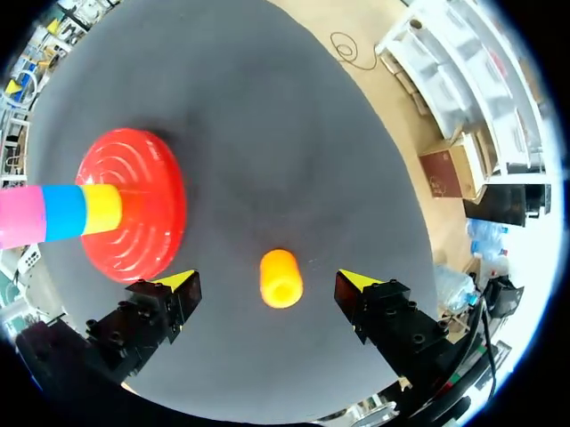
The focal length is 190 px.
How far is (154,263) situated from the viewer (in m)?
0.15

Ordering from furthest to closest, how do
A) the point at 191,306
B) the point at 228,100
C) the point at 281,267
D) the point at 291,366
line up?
the point at 291,366 > the point at 228,100 > the point at 281,267 > the point at 191,306

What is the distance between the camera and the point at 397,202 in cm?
17.2

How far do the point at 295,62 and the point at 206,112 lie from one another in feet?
0.36

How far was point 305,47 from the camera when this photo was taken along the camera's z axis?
156 mm

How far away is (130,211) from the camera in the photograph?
0.14 m

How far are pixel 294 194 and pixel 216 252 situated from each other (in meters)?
0.09

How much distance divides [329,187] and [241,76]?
146 millimetres

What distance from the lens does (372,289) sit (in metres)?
0.07

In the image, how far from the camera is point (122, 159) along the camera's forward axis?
13.8 cm

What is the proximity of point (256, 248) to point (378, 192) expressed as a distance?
0.13m

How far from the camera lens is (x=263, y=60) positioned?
0.16 metres

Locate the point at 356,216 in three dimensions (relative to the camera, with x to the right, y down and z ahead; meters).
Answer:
(0.081, 0.009, 0.173)

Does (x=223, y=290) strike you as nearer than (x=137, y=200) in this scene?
No

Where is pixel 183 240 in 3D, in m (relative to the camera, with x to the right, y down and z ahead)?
(-0.091, 0.033, 0.171)

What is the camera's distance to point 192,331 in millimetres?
180

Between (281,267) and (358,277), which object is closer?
(358,277)

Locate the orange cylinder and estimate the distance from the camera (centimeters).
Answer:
(281, 277), 12.1 centimeters
